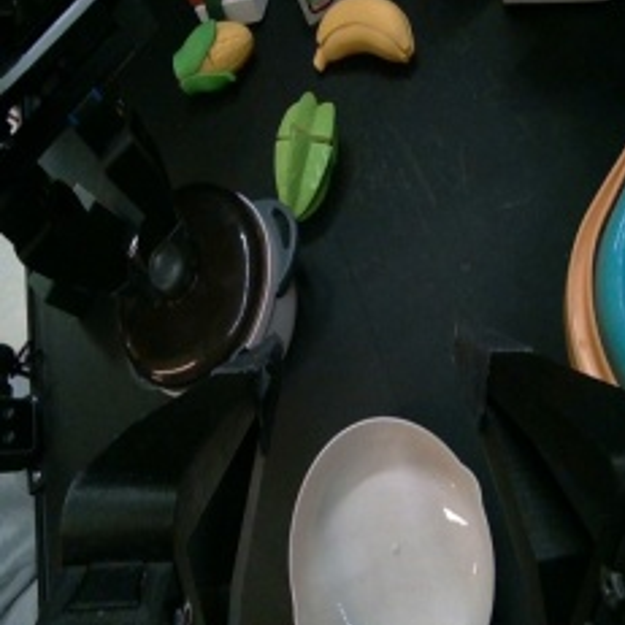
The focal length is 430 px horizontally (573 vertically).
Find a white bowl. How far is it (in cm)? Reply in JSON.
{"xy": [393, 526], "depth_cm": 24.3}
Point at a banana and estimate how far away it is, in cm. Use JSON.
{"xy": [366, 28], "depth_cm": 32.3}
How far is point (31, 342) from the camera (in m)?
0.430
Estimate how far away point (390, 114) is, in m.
0.321
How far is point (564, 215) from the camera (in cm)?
25.2
